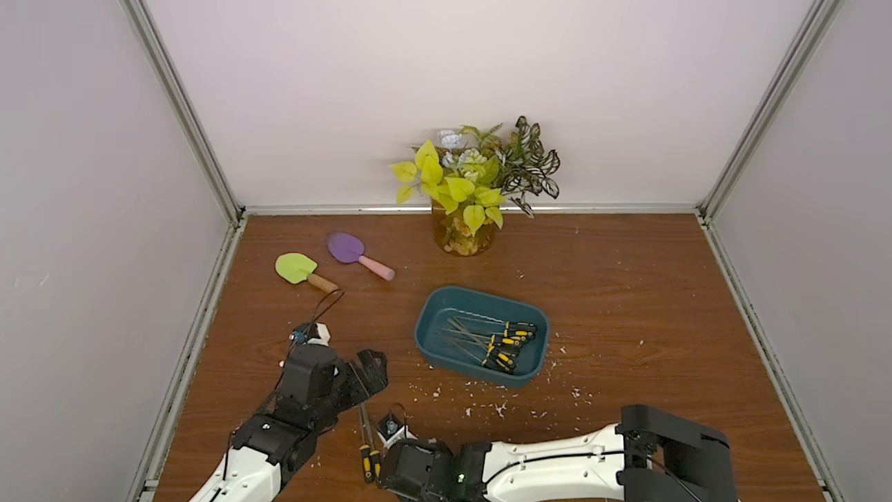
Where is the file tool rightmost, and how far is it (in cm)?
(509, 324), 100.9 cm
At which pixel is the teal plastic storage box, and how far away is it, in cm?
(482, 335), 99.5 cm
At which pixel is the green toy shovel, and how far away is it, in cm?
(297, 269), 112.6 cm
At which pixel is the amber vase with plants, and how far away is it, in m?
(471, 173), 1.038 m
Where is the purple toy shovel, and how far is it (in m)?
(350, 251), 1.168 m
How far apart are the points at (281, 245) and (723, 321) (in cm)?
100.3
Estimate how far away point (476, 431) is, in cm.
89.0
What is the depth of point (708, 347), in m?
1.001
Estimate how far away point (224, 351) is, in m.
1.013
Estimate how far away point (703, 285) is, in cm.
111.8
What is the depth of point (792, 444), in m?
0.883
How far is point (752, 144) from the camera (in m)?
1.081
